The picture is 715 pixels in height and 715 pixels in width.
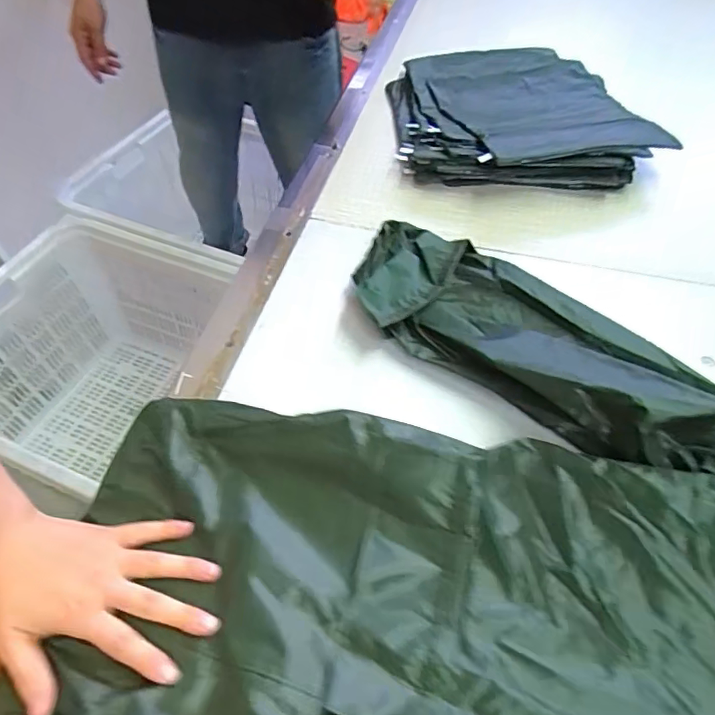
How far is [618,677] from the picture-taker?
1.120ft

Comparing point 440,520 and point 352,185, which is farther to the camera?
point 352,185

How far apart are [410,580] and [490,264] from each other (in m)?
0.334

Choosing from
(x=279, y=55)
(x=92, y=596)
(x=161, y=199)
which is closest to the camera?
(x=92, y=596)

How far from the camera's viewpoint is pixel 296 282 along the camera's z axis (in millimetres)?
582

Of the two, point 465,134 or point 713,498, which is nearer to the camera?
point 713,498

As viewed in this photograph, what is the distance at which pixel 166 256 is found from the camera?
124.4 centimetres

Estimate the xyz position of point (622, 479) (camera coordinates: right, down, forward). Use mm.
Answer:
(200, 92, 393)

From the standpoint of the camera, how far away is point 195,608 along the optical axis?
14.43 inches

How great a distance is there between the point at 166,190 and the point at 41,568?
4.936 feet

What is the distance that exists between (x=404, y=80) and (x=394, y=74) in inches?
1.03

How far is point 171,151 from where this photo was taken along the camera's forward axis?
1556 mm

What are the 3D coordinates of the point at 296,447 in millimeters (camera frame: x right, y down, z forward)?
(-50, 74, 428)

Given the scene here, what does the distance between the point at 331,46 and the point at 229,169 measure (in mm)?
359

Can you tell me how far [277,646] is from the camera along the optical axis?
0.344 metres

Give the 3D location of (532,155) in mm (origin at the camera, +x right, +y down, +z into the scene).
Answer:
(225, -260, 672)

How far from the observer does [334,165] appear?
73.6 centimetres

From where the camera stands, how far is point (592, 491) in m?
0.398

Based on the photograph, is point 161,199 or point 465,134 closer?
point 465,134

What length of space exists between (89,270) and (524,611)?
1.353 m

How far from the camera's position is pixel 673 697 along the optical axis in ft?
1.099

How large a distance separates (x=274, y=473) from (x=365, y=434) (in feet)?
0.271

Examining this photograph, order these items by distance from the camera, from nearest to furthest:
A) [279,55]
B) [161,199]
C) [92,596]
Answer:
1. [92,596]
2. [279,55]
3. [161,199]
